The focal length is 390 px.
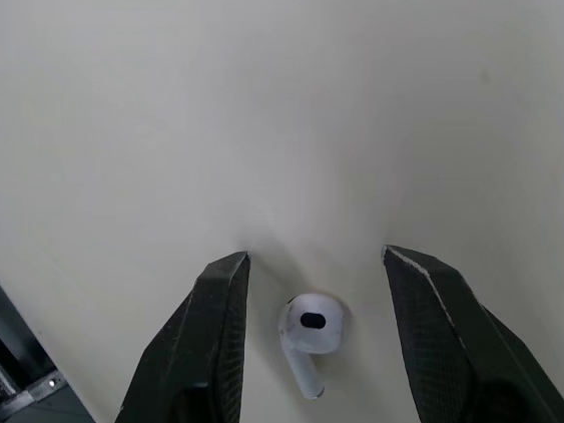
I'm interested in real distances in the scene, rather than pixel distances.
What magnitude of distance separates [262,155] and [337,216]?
0.080 feet

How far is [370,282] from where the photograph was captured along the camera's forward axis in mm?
103

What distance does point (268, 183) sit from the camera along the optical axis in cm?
10.1

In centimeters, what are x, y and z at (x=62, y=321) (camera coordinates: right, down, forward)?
(-6.1, 3.1, 10.8)

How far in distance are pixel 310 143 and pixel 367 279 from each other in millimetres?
39

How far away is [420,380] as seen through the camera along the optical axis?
80 mm

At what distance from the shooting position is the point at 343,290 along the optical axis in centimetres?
10.4

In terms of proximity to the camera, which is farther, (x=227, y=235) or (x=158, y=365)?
(x=227, y=235)

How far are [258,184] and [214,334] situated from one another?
1.79 inches

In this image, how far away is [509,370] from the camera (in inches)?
2.33

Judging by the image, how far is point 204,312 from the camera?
71mm

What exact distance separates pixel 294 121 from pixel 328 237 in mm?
31

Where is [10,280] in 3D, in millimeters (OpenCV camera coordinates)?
(-75, 19, 107)

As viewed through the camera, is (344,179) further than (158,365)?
Yes

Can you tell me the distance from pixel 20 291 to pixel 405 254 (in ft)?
0.34

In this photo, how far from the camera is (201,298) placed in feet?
0.24

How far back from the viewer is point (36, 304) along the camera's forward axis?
0.11 m

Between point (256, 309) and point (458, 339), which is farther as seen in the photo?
point (256, 309)

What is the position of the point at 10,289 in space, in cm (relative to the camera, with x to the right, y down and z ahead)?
(-7.6, 2.2, 10.8)

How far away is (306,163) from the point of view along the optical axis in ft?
0.33

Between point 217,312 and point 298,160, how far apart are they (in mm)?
45
